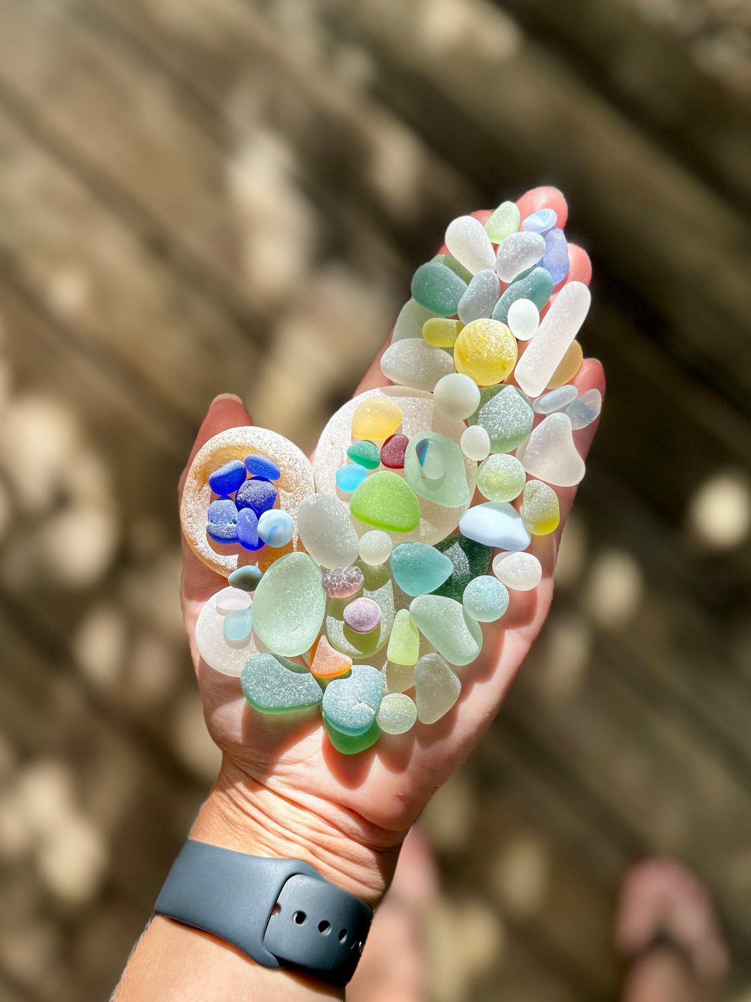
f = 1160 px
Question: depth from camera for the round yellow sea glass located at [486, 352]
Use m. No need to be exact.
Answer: I'd estimate 0.30 metres.

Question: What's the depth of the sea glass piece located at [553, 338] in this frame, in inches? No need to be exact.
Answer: 12 inches, roughly.

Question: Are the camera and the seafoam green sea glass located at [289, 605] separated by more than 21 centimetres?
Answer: yes

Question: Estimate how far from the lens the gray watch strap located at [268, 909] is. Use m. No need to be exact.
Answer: Its depth is about 0.29 metres.

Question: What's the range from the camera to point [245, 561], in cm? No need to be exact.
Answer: About 30 centimetres.

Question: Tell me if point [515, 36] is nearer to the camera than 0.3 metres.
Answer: no

